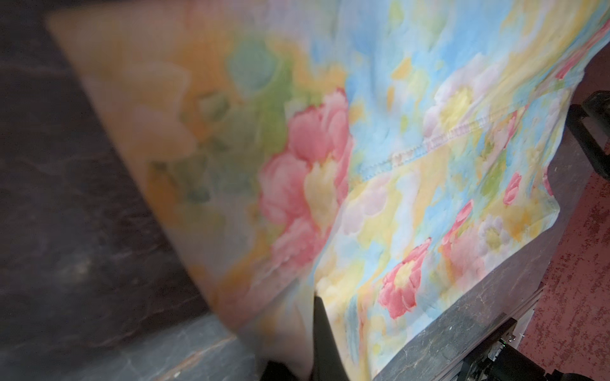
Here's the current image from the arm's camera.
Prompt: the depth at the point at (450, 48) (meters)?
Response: 0.088 m.

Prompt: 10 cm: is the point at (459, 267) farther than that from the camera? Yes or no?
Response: Yes.

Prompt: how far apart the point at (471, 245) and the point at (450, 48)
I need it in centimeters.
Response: 17.8 cm.

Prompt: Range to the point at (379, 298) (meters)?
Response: 0.142 m.

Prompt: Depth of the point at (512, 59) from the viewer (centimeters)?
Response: 11.3 cm.

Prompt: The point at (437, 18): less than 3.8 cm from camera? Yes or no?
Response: No.

